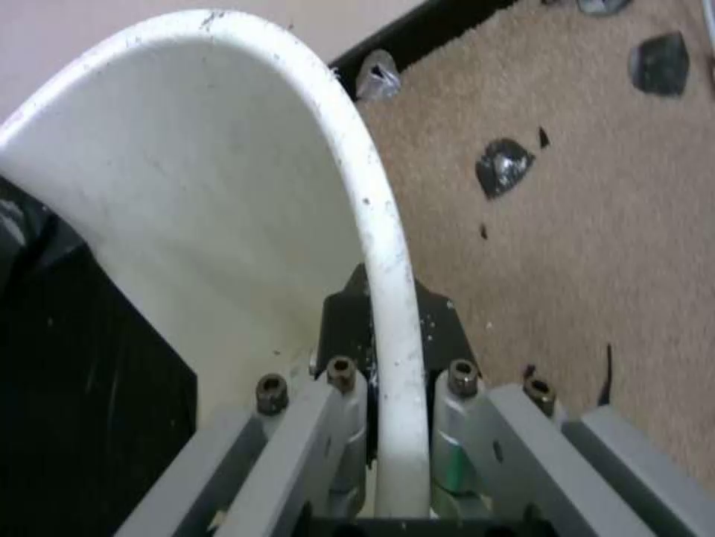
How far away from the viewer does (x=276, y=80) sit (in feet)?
0.46

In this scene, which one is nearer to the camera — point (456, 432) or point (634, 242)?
point (456, 432)

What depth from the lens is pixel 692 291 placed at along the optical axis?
1.037 feet

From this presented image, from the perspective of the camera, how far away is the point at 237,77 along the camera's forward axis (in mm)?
153

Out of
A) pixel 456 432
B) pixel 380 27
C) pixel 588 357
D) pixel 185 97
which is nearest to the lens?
pixel 456 432

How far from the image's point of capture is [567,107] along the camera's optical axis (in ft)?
1.31

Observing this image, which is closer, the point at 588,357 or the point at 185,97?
the point at 185,97

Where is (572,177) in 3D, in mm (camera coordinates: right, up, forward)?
(226, 74, 377)

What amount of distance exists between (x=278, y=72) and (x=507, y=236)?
313mm

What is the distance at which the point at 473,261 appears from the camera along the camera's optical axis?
1.278ft

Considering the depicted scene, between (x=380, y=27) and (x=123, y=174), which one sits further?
(x=380, y=27)

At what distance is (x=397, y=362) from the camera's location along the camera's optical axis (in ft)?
0.32

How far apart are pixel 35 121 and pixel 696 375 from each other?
1.560ft

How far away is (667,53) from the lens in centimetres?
38.0

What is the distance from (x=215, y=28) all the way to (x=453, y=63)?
15.54 inches

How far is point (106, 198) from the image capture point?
201 mm

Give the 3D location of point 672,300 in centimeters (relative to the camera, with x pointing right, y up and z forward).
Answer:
(28.2, -2.0, 31.9)

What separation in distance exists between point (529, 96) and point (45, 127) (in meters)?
0.44

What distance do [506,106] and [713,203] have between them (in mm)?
206

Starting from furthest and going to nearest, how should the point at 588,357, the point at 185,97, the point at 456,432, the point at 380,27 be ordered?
the point at 380,27, the point at 588,357, the point at 185,97, the point at 456,432

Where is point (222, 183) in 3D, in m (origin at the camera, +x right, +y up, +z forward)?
(-0.074, 0.035, 0.198)

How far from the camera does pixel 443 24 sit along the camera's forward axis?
47.0 centimetres
